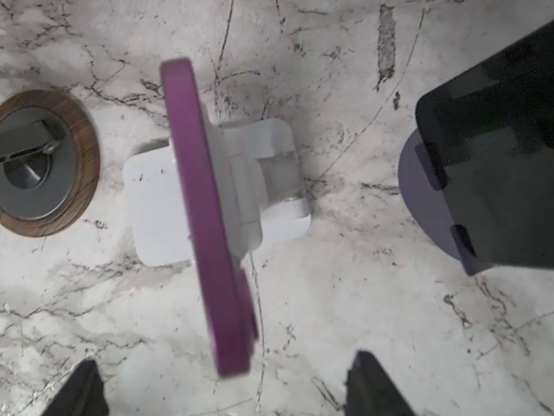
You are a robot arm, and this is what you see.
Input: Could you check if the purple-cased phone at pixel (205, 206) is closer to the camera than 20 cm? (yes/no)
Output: Yes
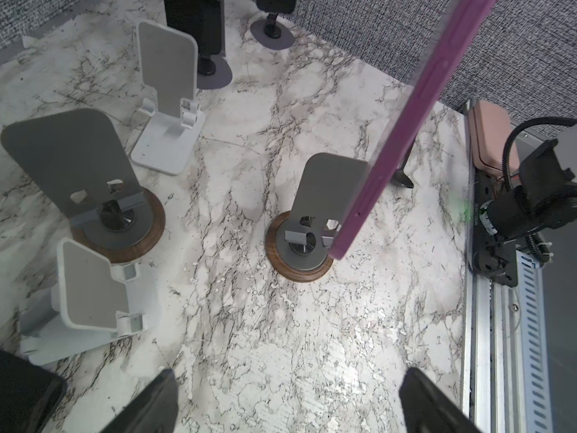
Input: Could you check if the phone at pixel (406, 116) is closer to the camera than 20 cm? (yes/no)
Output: Yes
